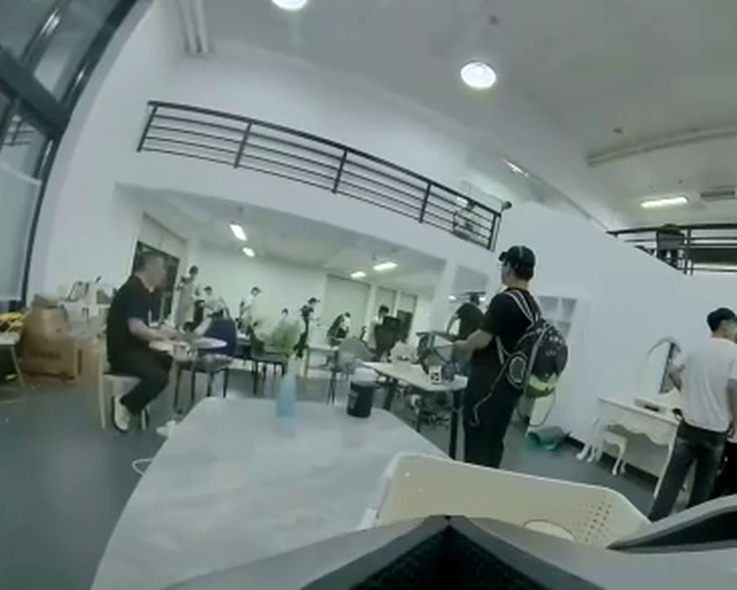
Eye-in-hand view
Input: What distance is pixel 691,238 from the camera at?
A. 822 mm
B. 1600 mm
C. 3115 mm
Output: C. 3115 mm
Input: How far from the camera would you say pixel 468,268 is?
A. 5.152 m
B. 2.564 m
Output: A. 5.152 m
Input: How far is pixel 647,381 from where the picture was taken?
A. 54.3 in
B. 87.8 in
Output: B. 87.8 in
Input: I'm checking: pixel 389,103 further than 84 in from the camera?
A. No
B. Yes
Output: B. Yes
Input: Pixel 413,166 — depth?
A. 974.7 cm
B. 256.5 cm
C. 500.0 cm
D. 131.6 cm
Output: C. 500.0 cm
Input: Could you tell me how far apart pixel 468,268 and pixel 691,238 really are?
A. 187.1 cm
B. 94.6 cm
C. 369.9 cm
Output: C. 369.9 cm
